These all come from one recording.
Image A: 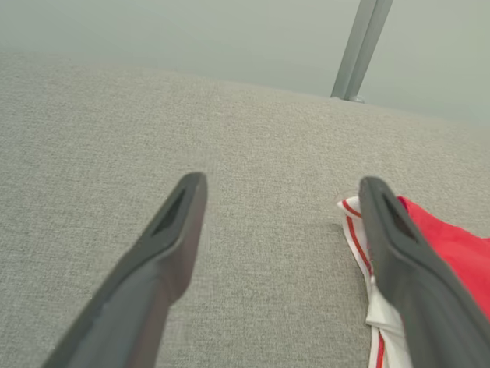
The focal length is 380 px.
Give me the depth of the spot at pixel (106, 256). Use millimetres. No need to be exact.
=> 234 mm
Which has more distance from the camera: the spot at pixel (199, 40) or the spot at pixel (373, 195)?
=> The spot at pixel (199, 40)
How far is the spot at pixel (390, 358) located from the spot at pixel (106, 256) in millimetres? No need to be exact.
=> 175 mm
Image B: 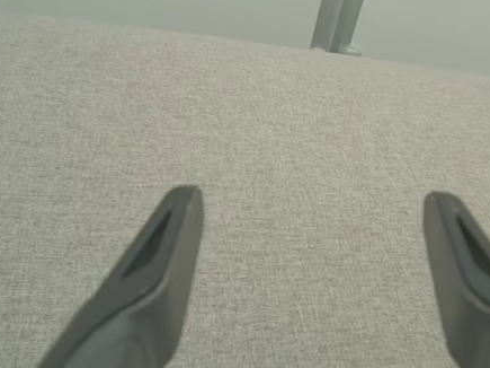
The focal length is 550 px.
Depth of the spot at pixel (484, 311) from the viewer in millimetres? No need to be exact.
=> 75 mm
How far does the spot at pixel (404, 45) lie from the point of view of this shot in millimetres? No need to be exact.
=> 793 mm
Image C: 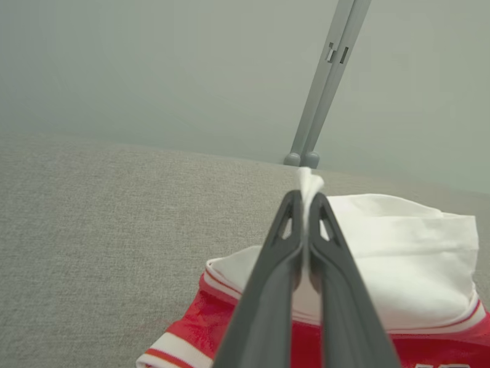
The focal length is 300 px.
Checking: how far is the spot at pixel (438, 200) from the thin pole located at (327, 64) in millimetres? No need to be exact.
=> 351 mm
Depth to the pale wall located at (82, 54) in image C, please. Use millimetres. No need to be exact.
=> 548 mm
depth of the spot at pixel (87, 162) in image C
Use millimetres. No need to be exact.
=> 312 mm
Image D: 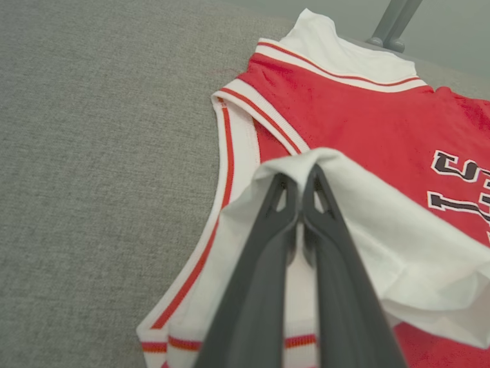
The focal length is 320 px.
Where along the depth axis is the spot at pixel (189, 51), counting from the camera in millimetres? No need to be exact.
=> 229 mm
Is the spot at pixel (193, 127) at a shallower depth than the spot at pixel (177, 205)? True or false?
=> False
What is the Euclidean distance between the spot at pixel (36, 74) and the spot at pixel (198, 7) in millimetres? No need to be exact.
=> 149 mm
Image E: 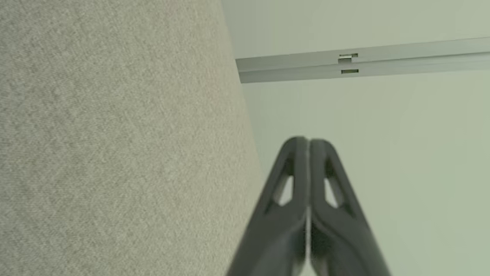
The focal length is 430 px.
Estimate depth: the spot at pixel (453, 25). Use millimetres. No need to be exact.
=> 677 mm
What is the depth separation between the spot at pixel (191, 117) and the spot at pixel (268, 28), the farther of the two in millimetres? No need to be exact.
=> 445 mm
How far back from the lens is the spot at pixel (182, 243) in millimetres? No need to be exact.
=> 281 mm
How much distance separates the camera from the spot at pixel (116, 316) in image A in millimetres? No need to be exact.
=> 67 mm
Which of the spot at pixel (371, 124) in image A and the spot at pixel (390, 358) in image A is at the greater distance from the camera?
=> The spot at pixel (371, 124) in image A
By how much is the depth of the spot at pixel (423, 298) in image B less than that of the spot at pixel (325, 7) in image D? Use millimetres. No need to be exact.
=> 288 mm
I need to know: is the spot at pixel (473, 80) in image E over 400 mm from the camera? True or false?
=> True
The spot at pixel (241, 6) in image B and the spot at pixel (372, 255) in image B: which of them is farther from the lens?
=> The spot at pixel (241, 6) in image B
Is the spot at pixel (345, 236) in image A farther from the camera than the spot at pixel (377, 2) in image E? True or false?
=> False
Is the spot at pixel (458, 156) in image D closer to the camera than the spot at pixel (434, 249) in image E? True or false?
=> True
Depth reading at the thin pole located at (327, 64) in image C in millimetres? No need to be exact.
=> 596 mm
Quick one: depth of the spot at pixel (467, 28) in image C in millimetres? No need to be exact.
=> 579 mm
